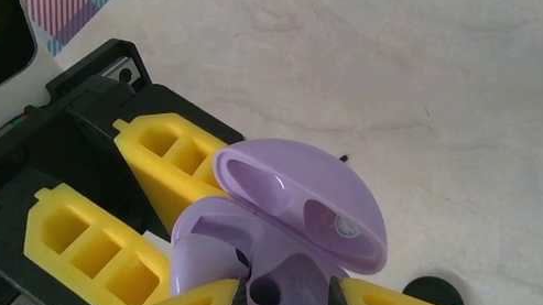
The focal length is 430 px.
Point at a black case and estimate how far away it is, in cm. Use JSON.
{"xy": [434, 293], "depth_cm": 33.7}
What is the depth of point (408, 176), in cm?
40.2
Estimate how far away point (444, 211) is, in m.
0.378
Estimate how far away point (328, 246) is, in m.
0.106
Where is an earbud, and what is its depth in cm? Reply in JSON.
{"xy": [198, 252], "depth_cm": 9.6}
